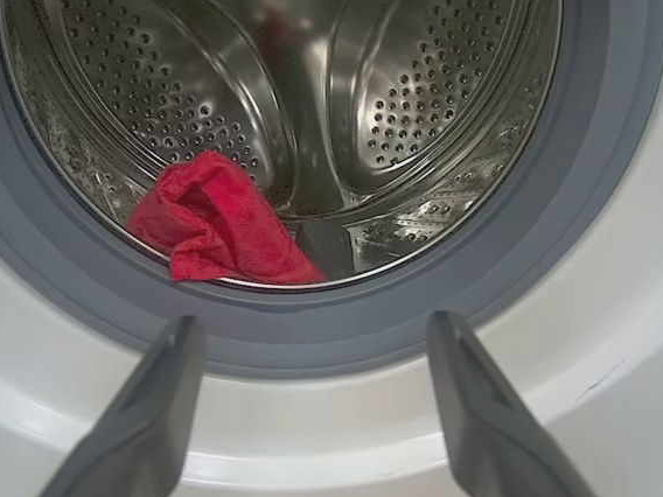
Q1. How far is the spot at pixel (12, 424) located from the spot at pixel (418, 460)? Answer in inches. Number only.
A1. 9.8

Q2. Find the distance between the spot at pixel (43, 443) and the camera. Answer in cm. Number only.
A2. 33.8

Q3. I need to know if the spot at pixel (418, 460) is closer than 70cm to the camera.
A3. Yes

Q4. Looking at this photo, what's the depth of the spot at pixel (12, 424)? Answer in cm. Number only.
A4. 32.8

